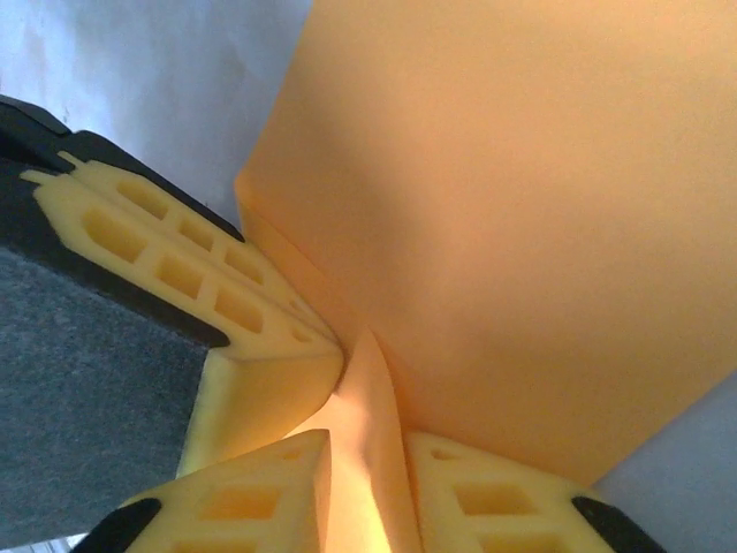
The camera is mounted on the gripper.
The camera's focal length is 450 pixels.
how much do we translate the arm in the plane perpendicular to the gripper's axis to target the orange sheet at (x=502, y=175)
right 2.2 cm / up 5.5 cm

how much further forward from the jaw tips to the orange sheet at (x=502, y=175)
around 0.7 cm

